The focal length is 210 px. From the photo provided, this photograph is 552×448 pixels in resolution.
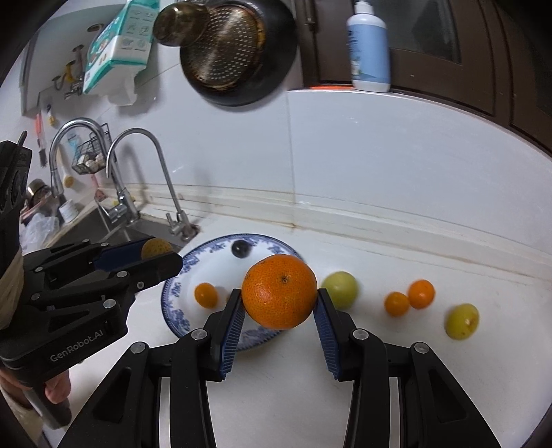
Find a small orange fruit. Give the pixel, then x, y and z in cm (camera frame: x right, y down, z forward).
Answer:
(206, 295), at (-9.5, 7.7, 26.0)

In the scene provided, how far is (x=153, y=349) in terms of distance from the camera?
67 mm

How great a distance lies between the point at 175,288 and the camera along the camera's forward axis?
291mm

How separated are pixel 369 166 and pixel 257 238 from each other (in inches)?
8.71

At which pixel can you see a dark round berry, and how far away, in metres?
(240,249), 0.338 metres

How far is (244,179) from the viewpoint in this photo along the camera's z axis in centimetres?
40.9

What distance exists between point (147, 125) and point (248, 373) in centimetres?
58.0

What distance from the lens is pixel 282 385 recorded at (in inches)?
7.27

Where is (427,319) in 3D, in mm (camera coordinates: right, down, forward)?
(198, 111, 218)

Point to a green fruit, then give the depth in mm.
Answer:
(340, 288), 238 mm

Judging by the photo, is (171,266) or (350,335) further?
(171,266)

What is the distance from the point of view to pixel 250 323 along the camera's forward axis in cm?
24.5

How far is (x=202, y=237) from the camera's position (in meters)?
0.407

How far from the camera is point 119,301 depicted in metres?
0.082

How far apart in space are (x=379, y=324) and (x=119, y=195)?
67.7 centimetres

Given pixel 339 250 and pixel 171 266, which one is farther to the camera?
pixel 339 250

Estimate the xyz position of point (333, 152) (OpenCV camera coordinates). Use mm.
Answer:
(84, -131, 306)

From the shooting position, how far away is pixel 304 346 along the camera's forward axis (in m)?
0.221

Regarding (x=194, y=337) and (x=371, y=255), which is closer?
(x=194, y=337)

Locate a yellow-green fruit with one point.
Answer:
[462, 321]

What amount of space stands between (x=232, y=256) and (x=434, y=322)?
0.328 meters
